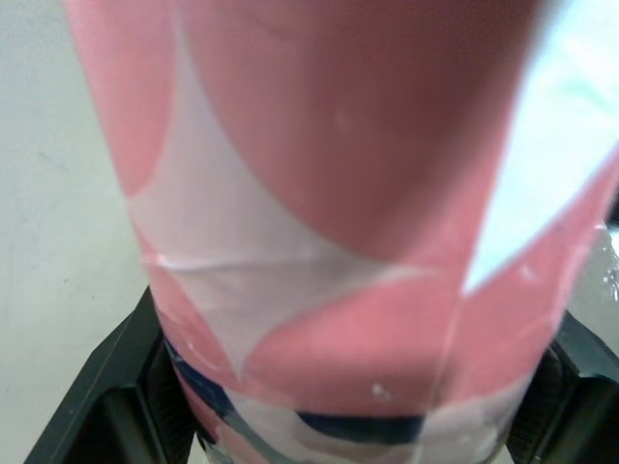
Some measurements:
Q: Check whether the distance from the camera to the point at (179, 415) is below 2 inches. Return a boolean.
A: False
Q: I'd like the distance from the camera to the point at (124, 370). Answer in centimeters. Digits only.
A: 6.2
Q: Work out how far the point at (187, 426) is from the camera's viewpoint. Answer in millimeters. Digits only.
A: 70
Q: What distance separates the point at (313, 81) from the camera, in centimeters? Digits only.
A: 4.3
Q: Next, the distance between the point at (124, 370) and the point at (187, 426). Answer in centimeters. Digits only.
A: 1.7
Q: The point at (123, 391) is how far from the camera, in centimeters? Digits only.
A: 6.0
